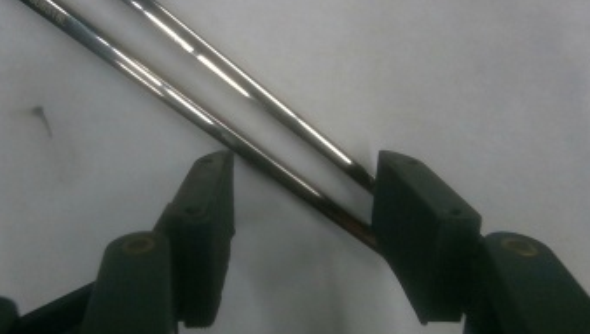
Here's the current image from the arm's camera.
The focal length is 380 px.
Depth to the spot at pixel (28,100), please. Round it.
=> 10 centimeters
Estimate how far the spot at pixel (177,238) lies from the chopsticks at pixel (182,97) in the physical scene. Round it.
=> 5 centimeters
Has the spot at pixel (267,58) got more than 21 centimeters of space between it and the camera? Yes or no?
=> no
How far from the spot at pixel (28,100) is the spot at pixel (267,58)? Round it.
=> 7 centimeters
